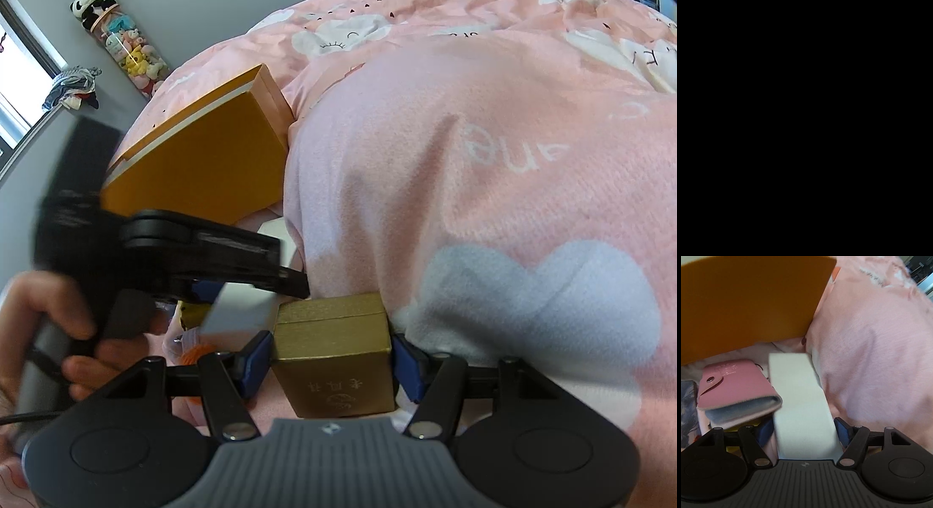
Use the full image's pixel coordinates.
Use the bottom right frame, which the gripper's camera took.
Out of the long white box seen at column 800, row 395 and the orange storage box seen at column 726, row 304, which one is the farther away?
The long white box
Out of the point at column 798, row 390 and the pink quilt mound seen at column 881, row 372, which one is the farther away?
The point at column 798, row 390
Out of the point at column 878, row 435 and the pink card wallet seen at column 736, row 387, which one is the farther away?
The pink card wallet seen at column 736, row 387
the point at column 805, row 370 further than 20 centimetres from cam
Nope
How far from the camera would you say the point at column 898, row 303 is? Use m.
Approximately 0.125 metres
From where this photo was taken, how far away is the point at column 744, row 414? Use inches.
Approximately 4.3 inches
